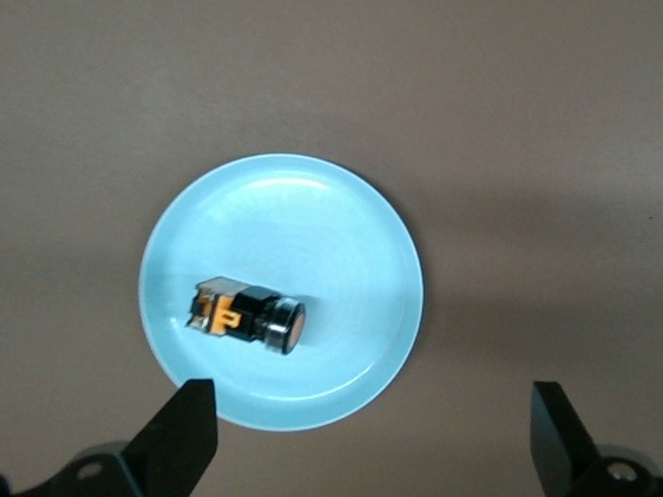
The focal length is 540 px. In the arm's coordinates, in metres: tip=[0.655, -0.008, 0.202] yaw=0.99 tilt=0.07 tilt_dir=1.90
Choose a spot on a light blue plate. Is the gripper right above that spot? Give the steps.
Light blue plate: pixel (296, 226)
Going straight down, the gripper lands at: (380, 290)
Offset right in the image ≈ -0.055 m
Offset up in the image ≈ 0.044 m
Image right, in the arm's axes = (cos(yaw), sin(yaw)) = (cos(0.99), sin(0.99)) = (0.549, 0.836)
Image up, in the arm's axes = (-sin(yaw), cos(yaw)) = (-0.836, 0.549)
Move = offset right × image right + offset up × image up = -0.055 × (0.549, 0.836) + 0.044 × (-0.836, 0.549) = (-0.067, -0.022) m
New position = tip + move = (0.655, -0.008) + (-0.067, -0.022) = (0.588, -0.030) m
Length of the move = √((-0.067)² + (-0.022)²) = 0.071 m
Lined up (within 0.02 m)? 0.071 ≥ 0.02, so no
